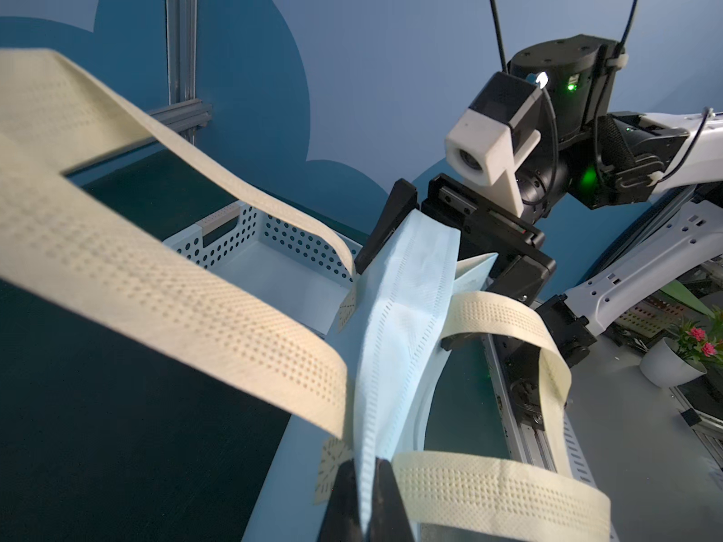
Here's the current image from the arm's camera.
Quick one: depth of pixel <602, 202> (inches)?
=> Maybe 10.8 inches.
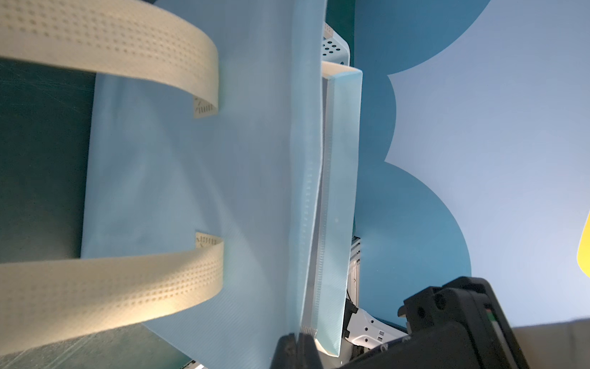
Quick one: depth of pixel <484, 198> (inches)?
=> Maybe 21.9 inches.
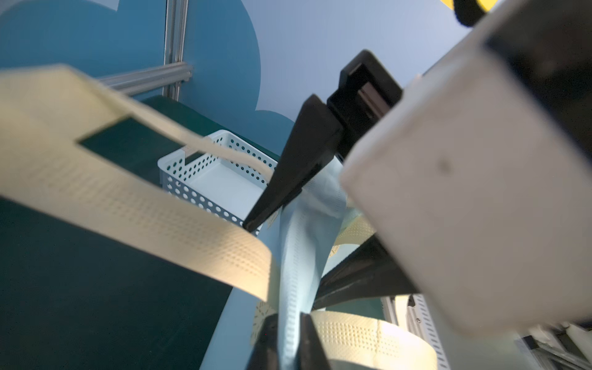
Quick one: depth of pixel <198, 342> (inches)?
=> Maybe 10.0 inches.
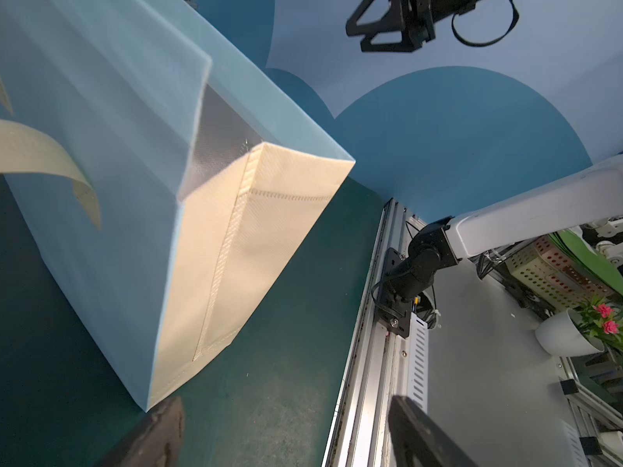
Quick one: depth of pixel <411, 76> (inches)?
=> Maybe 23.6 inches.
